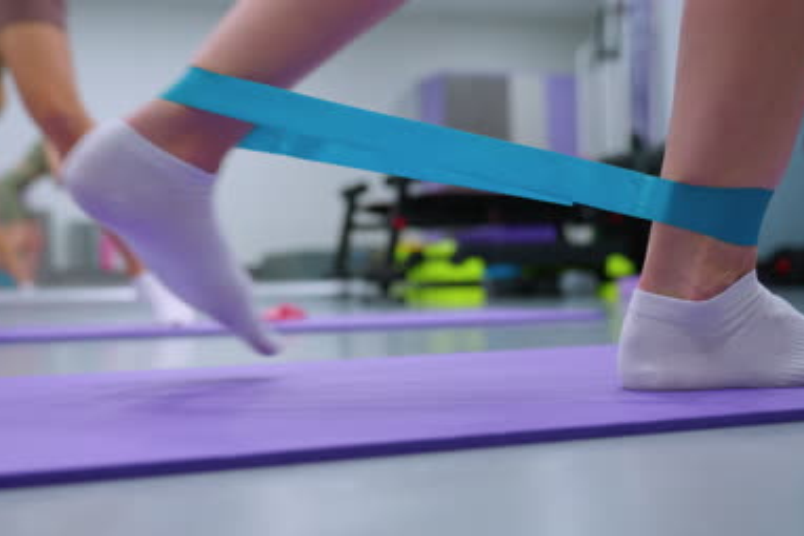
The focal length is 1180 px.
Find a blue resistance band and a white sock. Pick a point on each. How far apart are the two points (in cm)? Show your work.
Blue resistance band: pixel (466, 156), depth ≈ 81.9 cm
White sock: pixel (165, 223), depth ≈ 88.0 cm
Difference in the image plane ≈ 22.2 cm
Depth difference = 88.0 - 81.9 = 6.1 cm
Distance = √(difference in the image plane² + depth difference²) = √(22.2² + 6.1²) = 23.0 cm
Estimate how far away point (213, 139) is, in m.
0.84
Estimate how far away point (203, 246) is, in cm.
90.9
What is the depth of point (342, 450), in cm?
68.1
